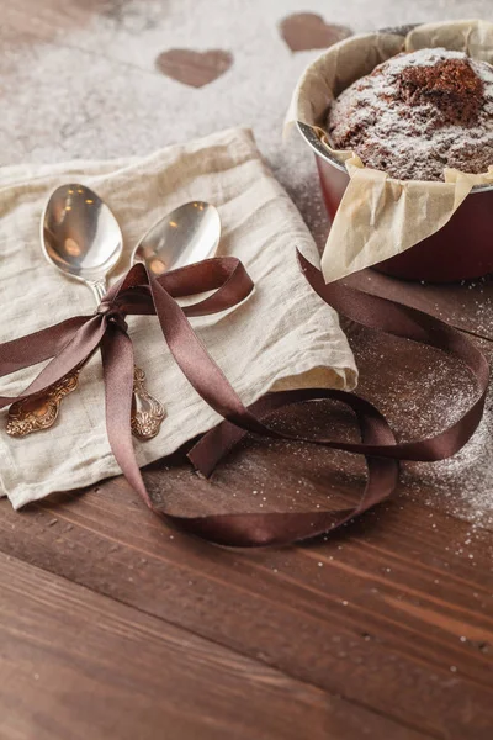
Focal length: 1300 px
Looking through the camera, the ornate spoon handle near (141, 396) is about 51.3 centimeters away.
